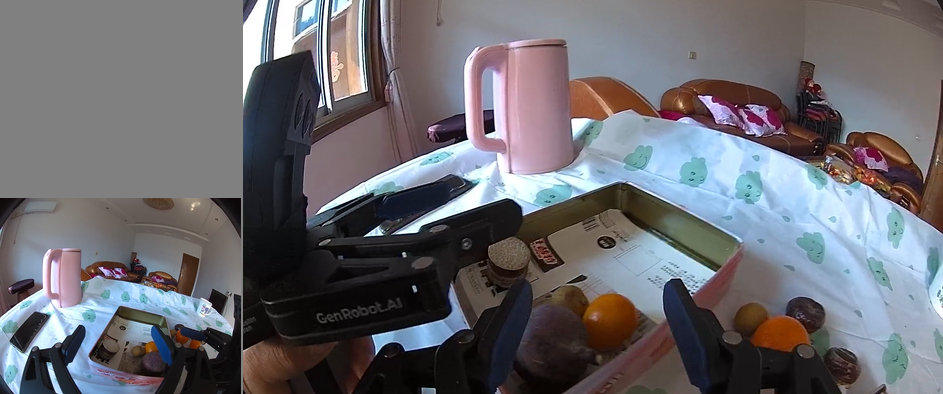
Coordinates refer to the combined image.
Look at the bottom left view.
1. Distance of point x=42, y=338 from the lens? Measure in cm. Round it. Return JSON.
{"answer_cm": 16}
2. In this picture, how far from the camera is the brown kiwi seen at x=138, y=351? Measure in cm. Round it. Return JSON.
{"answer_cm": 16}
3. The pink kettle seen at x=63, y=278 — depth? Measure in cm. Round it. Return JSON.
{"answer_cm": 27}
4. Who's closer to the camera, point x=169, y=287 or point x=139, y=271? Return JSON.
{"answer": "point x=169, y=287"}
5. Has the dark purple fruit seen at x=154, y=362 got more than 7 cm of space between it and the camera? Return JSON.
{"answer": true}
